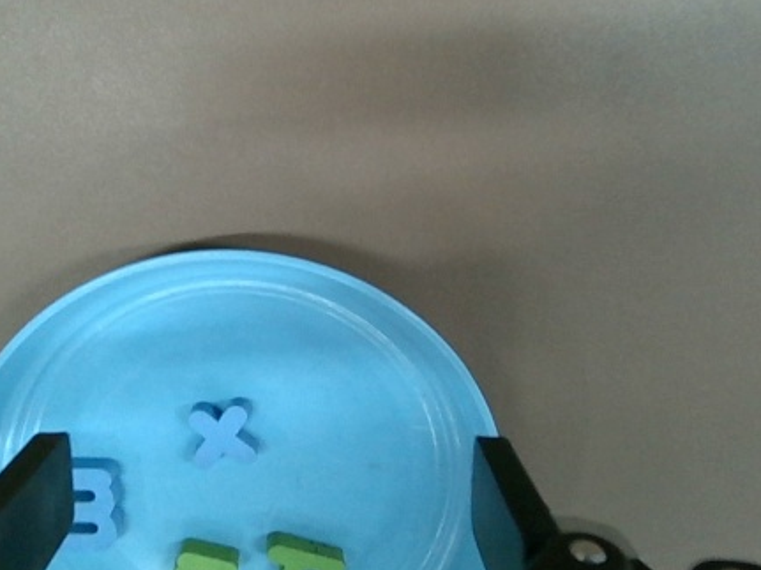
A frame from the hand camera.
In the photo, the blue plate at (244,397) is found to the left of the gripper.
